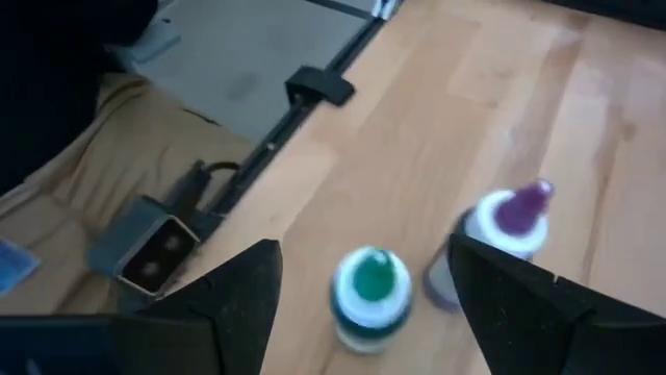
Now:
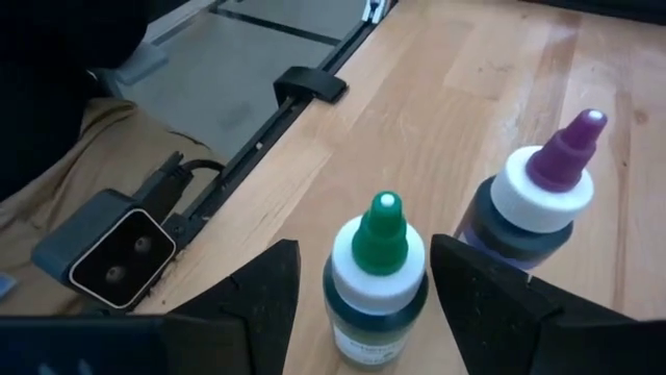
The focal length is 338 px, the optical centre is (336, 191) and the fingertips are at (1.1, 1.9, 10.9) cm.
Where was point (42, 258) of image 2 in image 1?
[95, 257]
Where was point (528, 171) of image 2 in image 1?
[495, 217]
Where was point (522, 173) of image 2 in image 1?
[490, 217]
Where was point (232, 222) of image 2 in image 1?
[246, 219]
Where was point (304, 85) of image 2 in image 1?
[313, 88]
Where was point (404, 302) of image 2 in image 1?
[388, 321]
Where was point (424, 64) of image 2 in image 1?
[429, 66]
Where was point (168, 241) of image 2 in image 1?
[192, 239]
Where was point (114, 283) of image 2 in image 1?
[150, 276]
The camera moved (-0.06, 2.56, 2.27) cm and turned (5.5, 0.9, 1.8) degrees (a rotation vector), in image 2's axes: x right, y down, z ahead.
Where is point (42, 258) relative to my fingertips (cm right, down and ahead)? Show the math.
Match in image 1: (95, 257)
Lens distortion: small
Without the rotation = (95, 257) rotated by (-5.5, -0.9, -1.8) degrees = (83, 300)
Parallax in y = 300 - 258 = 42 px
Pixels from centre = 300 - 191 = 109 px
Depth = (focal length × move down - pixels from centre × move ahead) / parallax = (338 × 2.56 - 109 × 2.27) / 42 = (865.28 - 247.43) / 42 = 617.85 / 42 = 14.7 cm
Right of the camera ≈ -13.0 cm
Down from the camera ≈ 3.0 cm
From the fingertips = (right, down, depth) - fingertips = (-13.0, 3.0, 14.7) - (1.1, 1.9, 10.9) = (-14.1, 1.1, 3.8) cm
Would closing now pinch that exact spot? no
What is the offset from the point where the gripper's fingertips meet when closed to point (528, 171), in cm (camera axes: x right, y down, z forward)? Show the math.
Match in image 1: (495, 217)
Lens distortion: small
Without the rotation = (495, 217) rotated by (-5.5, -0.9, -1.8) degrees = (492, 245)
Parallax in y = 245 - 171 = 74 px
Pixels from centre = 245 - 191 = 54 px
Depth = (focal length × move down - pixels from centre × move ahead) / parallax = (338 × 2.56 - 54 × 2.27) / 74 = (865.28 - 122.58) / 74 = 742.7 / 74 = 10.0 cm
Right of the camera = (x - centre x) × depth / focal length = (528 - 336) × 10.0 / 338 = 5.7 cm
Down from the camera = (y - centre y) × depth / focal length = (171 - 191) × 10.0 / 338 = -0.6 cm
From the fingertips = (right, down, depth) - fingertips = (5.7, -0.6, 10.0) - (1.1, 1.9, 10.9) = (4.6, -2.5, -0.9) cm
Would closing now pinch that exact spot? no
